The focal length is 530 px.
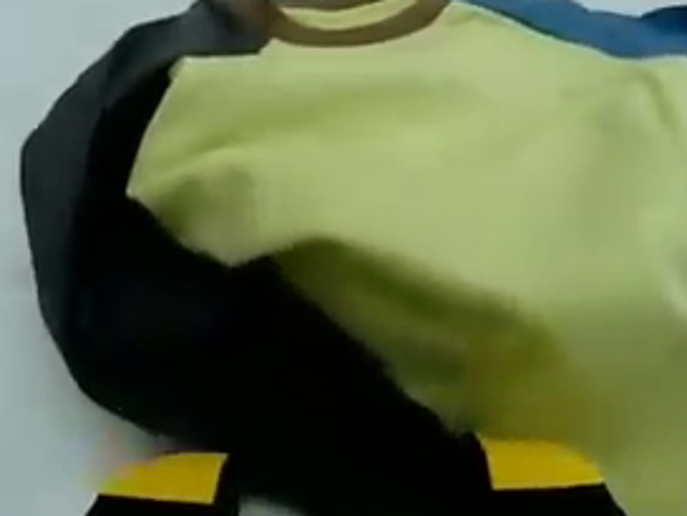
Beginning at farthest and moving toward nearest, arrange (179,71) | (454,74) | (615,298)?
1. (454,74)
2. (179,71)
3. (615,298)

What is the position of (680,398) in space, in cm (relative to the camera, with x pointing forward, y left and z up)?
(10.1, -7.6, -3.4)

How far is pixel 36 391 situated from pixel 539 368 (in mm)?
131

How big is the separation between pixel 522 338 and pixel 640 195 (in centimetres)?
5.8

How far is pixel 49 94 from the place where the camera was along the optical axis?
0.215 meters

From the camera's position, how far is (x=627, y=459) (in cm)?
10.4

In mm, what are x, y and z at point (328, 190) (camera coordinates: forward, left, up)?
(123, 4, 16)

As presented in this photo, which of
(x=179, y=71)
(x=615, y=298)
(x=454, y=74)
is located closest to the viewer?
(x=615, y=298)

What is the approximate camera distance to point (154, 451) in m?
0.126

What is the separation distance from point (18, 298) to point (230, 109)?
0.093 meters

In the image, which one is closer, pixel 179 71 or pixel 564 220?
pixel 564 220

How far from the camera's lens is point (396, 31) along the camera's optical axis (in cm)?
25.6

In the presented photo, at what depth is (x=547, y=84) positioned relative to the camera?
0.237 metres

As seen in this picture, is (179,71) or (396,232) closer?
(396,232)

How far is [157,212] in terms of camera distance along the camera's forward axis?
134mm

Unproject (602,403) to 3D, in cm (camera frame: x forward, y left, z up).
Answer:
(10.3, -5.6, -3.3)

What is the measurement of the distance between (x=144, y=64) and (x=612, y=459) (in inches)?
6.86

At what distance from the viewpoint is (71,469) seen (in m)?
0.120

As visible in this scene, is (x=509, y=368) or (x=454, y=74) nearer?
(x=509, y=368)

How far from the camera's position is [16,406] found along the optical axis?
12.7cm

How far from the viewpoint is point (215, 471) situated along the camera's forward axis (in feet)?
0.310

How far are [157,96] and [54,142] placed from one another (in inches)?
1.43

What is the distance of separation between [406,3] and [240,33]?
10.8 centimetres
